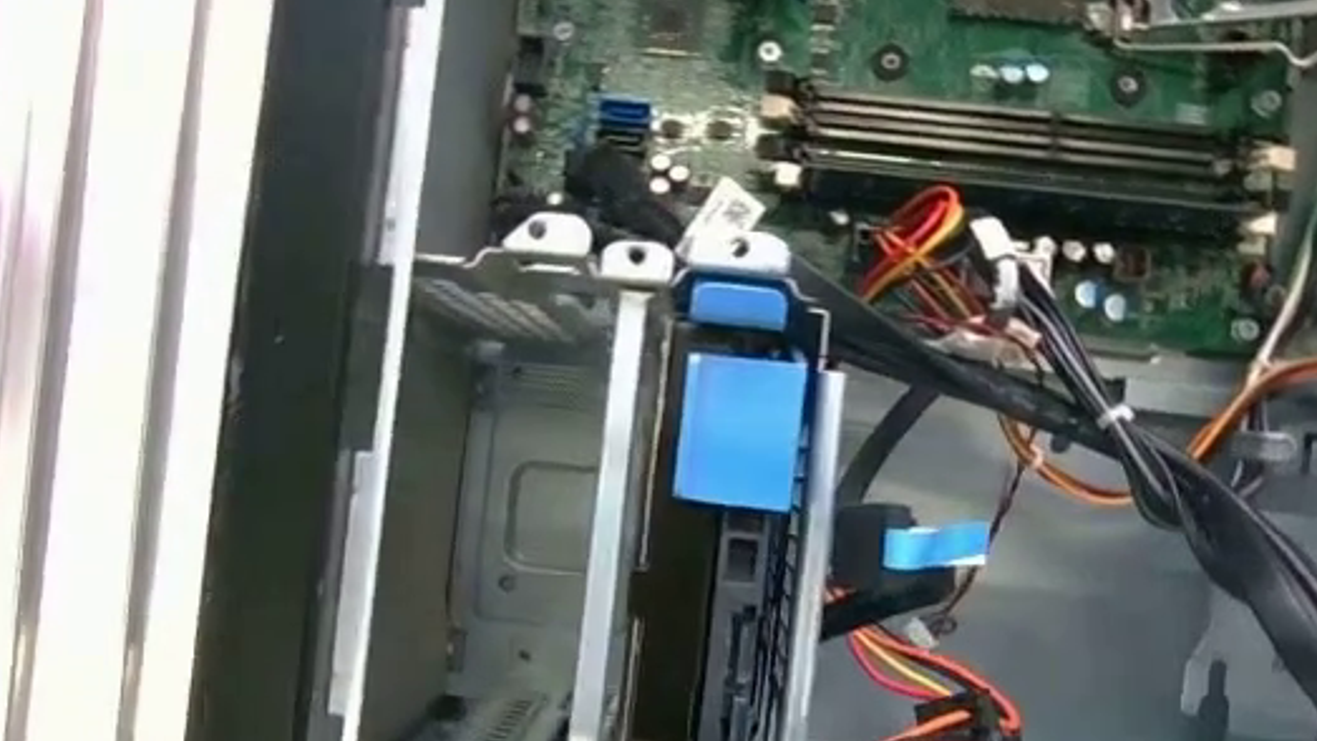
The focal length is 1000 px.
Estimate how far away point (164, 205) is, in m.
0.35
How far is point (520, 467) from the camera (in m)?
0.33
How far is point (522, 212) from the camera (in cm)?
29.6
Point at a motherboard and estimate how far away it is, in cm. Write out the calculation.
Position in the image: (837, 11)
Edges: (522, 41), (1289, 83)
Apparent span = sqrt((1289 - 522)^2 + (83 - 41)^2) = 768 px
Real span: about 24.2 cm
Depth = focal length * real span / apparent span = 1000 * 24.2 / 768 = 31.5 cm
